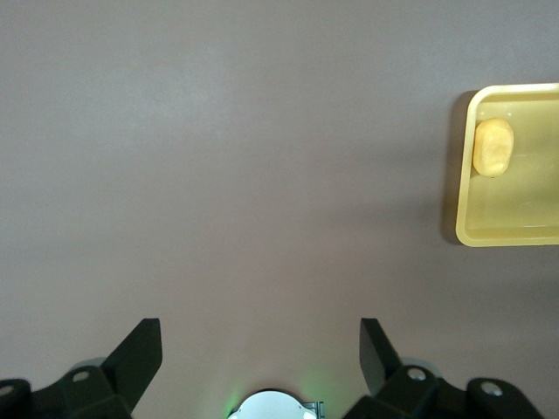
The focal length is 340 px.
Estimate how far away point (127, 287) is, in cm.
64.1
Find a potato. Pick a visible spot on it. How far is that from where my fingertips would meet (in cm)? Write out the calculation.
Where the fingertips would meet: at (260, 341), depth ≈ 16.4 cm
Potato: at (493, 146), depth ≈ 51.7 cm
Ahead = object depth - fingertip depth = 51.7 - 16.4 = 35.3 cm
Right of the fingertips ≈ 33.5 cm
Down from the fingertips ≈ -16.5 cm
Distance = sqrt(ahead^2 + right^2 + down^2) = sqrt(35.3^2 + 33.5^2 + (-16.5)^2) = 51.4 cm
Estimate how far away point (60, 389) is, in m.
0.101
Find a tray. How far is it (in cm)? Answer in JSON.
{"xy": [463, 174], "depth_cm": 55.4}
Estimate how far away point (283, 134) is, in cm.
56.2
